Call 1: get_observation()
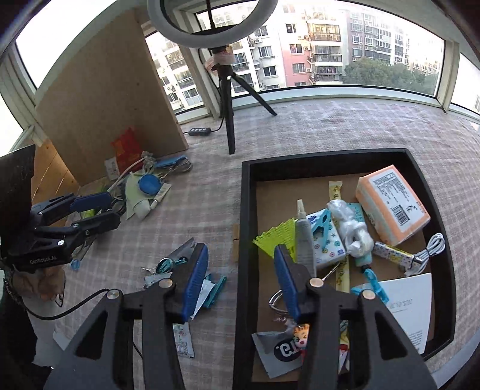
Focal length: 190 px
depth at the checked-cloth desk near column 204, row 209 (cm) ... 32.9
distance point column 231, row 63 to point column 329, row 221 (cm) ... 32.6
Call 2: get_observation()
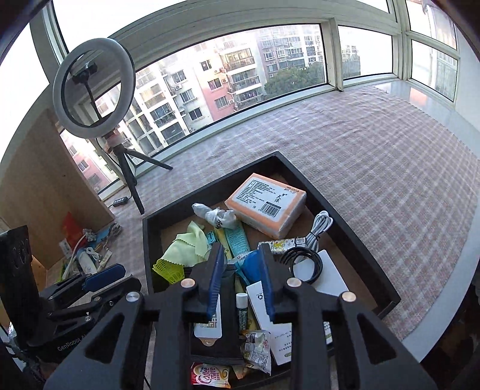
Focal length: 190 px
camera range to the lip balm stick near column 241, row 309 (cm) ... 21.0
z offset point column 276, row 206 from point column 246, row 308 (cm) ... 7.0
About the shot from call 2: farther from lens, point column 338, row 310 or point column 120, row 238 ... point column 120, row 238
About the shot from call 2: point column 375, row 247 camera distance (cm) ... 23.7
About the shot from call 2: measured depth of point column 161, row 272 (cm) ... 26.1
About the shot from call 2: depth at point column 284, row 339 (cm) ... 17.2
